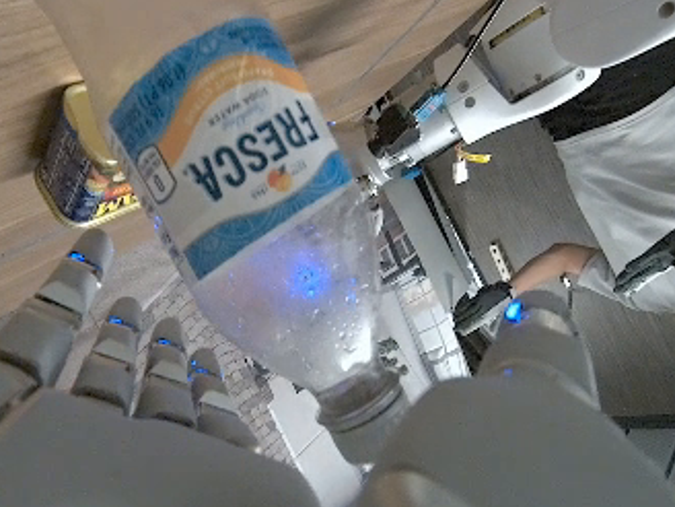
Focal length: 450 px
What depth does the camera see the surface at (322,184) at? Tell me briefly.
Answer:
The surface at (322,184) appears at a camera distance of 133 mm.
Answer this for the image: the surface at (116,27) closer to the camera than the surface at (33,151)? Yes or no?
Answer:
yes
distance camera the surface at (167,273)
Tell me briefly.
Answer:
Relative to the camera, the surface at (167,273) sits at a depth of 822 mm.
